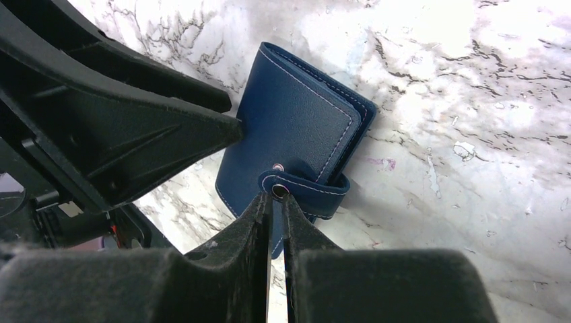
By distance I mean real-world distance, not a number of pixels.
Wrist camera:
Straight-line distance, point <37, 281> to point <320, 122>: 119mm.
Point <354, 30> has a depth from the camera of 140mm.
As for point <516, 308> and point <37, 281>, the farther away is point <516, 308>.
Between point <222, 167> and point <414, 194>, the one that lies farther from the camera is point <222, 167>.
